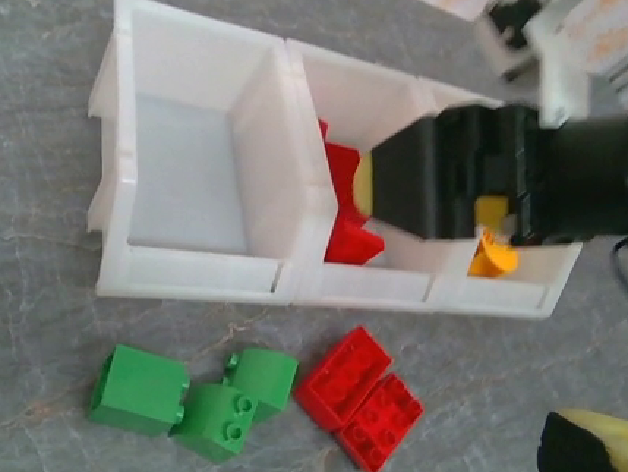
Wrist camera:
(1) With image x growing to the right, if the target is the studs-up green brick at [142, 387] and the gripper is at the square green brick at [262, 374], is the error (target x minus gripper x) positive or negative?
Solution: negative
(2) After releasing the square green brick at [262, 374], which way in the camera image should the wrist move to get to the studs-up green brick at [142, 387], left or right?
Solution: left
